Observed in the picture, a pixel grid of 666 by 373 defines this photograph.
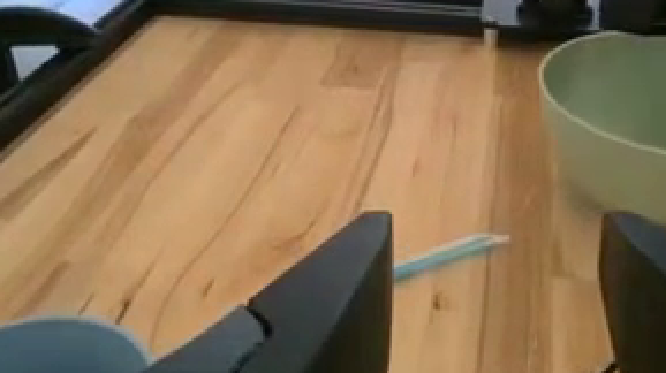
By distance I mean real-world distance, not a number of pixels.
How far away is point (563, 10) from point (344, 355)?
23.54 inches

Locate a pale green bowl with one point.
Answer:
(660, 130)

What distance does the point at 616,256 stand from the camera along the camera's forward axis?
96 millimetres

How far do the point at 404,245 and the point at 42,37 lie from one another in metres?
0.362

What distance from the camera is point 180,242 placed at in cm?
44.6

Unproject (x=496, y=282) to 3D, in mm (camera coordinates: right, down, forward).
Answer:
(89, 51, 400)

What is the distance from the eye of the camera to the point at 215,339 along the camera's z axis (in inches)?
2.78

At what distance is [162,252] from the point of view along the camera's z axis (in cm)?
44.0

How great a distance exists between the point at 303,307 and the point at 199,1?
671 millimetres

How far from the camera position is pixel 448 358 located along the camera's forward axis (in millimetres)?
362

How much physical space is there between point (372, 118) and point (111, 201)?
18.5 centimetres

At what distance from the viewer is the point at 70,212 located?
47.5 centimetres

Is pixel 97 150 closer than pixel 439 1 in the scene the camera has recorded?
Yes

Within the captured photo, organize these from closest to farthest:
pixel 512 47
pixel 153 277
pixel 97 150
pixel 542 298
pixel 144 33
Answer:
pixel 542 298, pixel 153 277, pixel 97 150, pixel 512 47, pixel 144 33

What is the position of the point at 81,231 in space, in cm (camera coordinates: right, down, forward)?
(-14.4, 2.5, 46.0)

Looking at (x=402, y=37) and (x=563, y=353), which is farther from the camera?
(x=402, y=37)

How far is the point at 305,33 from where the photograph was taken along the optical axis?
2.207 ft

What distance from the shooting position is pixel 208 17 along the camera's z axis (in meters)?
0.709
